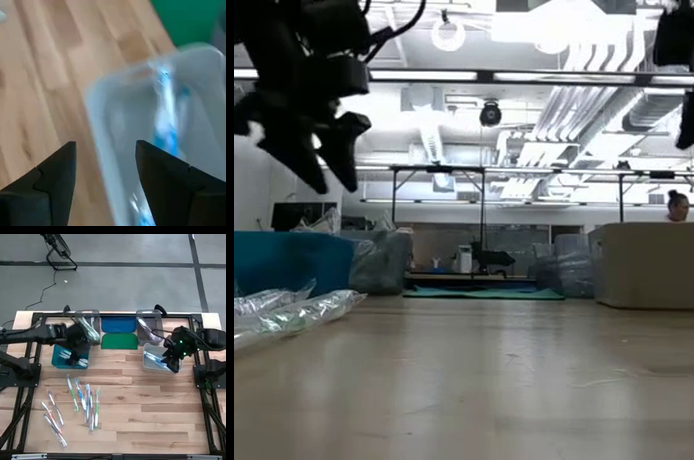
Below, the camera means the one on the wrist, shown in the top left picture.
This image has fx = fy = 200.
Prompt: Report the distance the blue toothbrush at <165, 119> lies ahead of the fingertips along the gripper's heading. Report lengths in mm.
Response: 120 millimeters

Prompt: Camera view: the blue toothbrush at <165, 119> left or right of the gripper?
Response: right

